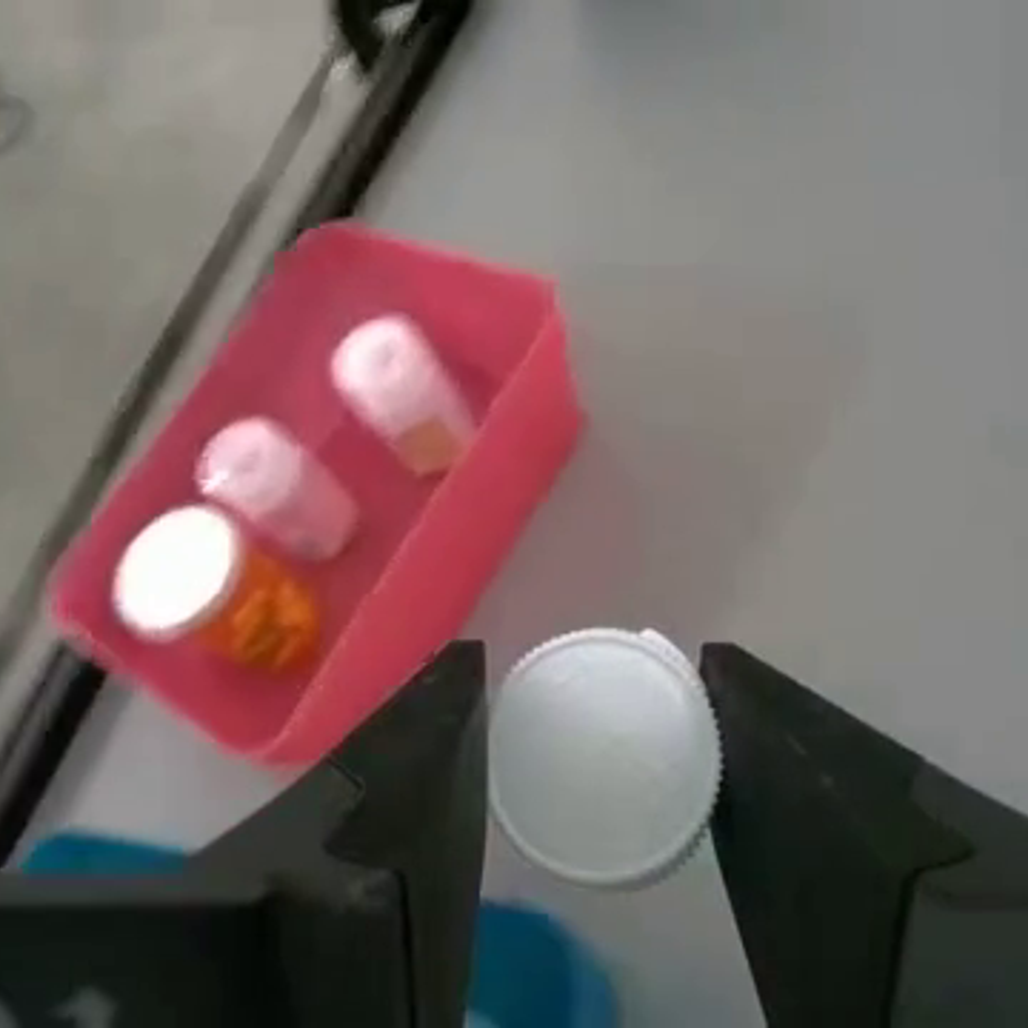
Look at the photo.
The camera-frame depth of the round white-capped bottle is 95 mm.
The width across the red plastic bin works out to 186 mm.
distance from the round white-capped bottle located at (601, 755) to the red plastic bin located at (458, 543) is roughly 218 mm
